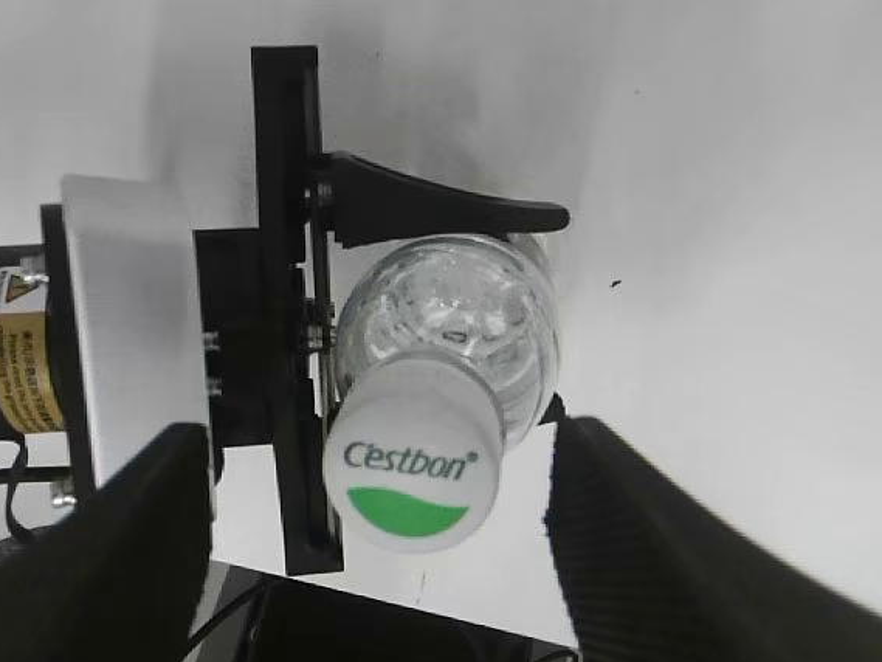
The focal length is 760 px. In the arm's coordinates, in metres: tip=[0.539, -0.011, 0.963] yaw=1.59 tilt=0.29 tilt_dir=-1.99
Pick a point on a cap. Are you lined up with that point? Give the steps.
Cap: at (414, 442)
Where the gripper would land: (399, 444)
Offset right in the picture ≈ 0.003 m
Offset up in the picture ≈ 0.001 m
Picture right, in the arm's axes = (cos(yaw), sin(yaw)) = (cos(1.59), sin(1.59)) = (-0.019, 1.000)
Picture up, in the arm's axes = (-sin(yaw), cos(yaw)) = (-1.000, -0.019)
Move = offset right × picture right + offset up × picture up = 0.003 × (-0.019, 1.000) + 0.001 × (-1.000, -0.019) = (-0.001, 0.003) m
Goal = tip + move = (0.539, -0.011) + (-0.001, 0.003) = (0.538, -0.008) m
Distance to move = √((-0.001)² + 0.003²) = 0.003 m
Lined up (within 0.02 m)? 0.003 < 0.02, so yes
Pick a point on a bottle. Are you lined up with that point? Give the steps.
Bottle: at (476, 377)
Where the gripper would land: (399, 444)
Offset right in the picture ≈ 0.010 m
Offset up in the picture ≈ 0.006 m
Picture right, in the arm's axes = (cos(yaw), sin(yaw)) = (cos(1.59), sin(1.59)) = (-0.019, 1.000)
Picture up, in the arm's axes = (-sin(yaw), cos(yaw)) = (-1.000, -0.019)
Move = offset right × picture right + offset up × picture up = 0.010 × (-0.019, 1.000) + 0.006 × (-1.000, -0.019) = (-0.006, 0.010) m
Goal = tip + move = (0.539, -0.011) + (-0.006, 0.010) = (0.533, -0.001) m
Distance to move = √((-0.006)² + 0.010²) = 0.012 m
Lined up (within 0.02 m)? 0.012 < 0.02, so yes
